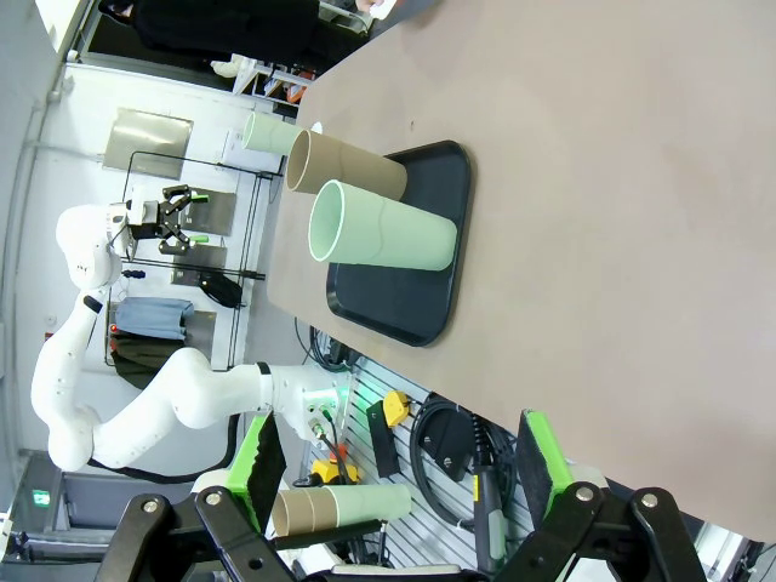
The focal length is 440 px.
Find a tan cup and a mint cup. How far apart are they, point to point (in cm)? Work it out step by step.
Tan cup: pixel (319, 158), depth ≈ 53.1 cm
Mint cup: pixel (359, 227), depth ≈ 42.9 cm
Gap across the image ≈ 12.4 cm
Depth gap = 53.1 − 42.9 = 10.2 cm
Total distance = √(gap across the image² + depth gap²) = √(12.4² + 10.2²) = 16.1 cm
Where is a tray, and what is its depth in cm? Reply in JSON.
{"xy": [403, 303], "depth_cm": 60.0}
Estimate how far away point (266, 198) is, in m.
4.13
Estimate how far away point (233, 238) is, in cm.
405.9
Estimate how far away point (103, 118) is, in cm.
319.4
